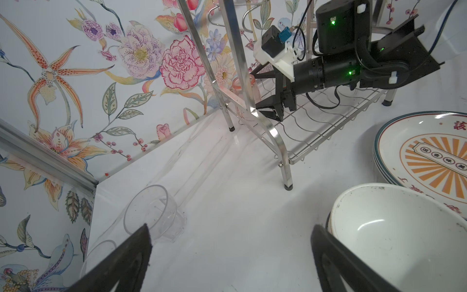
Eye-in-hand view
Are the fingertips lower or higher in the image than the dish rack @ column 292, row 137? In the image, the fingertips appear lower than the dish rack @ column 292, row 137.
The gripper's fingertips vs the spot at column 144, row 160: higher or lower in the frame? The gripper's fingertips are lower in the frame.
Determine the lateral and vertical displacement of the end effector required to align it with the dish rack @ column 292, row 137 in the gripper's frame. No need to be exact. It's 6 in to the right and 3 in down in the gripper's frame.
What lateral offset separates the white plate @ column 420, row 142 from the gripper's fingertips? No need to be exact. Should be 13 in to the right.
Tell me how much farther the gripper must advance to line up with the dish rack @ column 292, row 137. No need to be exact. Around 12 in forward.
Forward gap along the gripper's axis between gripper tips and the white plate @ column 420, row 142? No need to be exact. Around 8 in to go.
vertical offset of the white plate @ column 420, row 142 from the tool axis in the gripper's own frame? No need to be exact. The gripper should go 2 in down.
